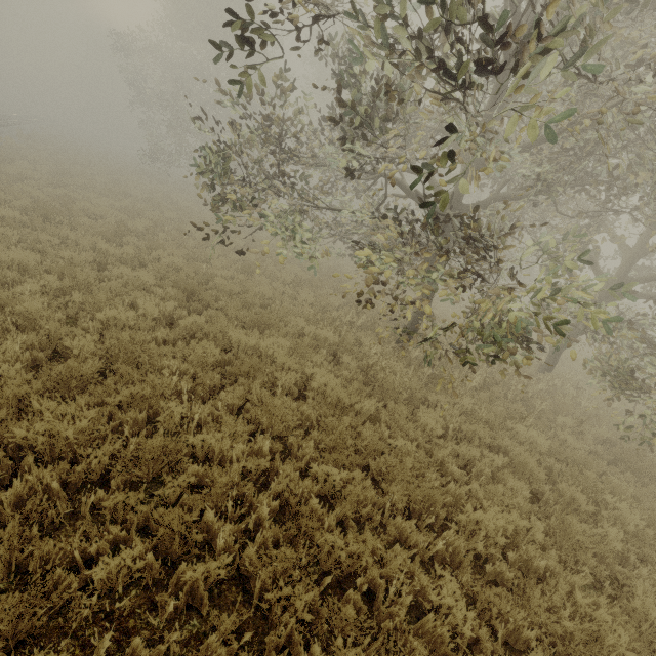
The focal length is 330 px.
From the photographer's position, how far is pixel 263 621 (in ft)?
10.3

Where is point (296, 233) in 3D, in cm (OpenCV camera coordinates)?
(-67, -204, 706)

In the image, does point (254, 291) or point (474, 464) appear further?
point (254, 291)

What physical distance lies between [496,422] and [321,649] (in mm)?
5545

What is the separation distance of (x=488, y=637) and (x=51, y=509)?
4655 mm

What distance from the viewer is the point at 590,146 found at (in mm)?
6469

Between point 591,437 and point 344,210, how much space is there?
8.40 meters

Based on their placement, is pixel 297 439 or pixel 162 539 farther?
pixel 297 439

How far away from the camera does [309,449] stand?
16.4 feet

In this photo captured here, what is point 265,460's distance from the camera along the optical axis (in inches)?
176

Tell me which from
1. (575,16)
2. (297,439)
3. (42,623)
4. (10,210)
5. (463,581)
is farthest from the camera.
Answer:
(10,210)

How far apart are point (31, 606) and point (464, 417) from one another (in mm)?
7083

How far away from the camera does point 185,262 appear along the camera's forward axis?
36.1 feet

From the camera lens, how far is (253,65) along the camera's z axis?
3.95 m

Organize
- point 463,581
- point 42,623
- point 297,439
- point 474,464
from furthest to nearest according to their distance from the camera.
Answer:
point 474,464
point 297,439
point 463,581
point 42,623

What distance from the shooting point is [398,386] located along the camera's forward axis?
23.0 feet

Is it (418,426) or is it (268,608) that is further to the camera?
(418,426)

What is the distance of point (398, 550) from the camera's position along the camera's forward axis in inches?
157

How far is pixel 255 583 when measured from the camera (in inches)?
130

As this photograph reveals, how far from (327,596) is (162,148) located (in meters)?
35.0

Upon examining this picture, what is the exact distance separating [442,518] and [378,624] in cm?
165

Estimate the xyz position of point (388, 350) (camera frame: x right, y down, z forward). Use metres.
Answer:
(1.70, 0.61, 9.15)

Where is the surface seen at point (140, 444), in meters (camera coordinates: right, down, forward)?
(-2.46, 1.53, 4.32)
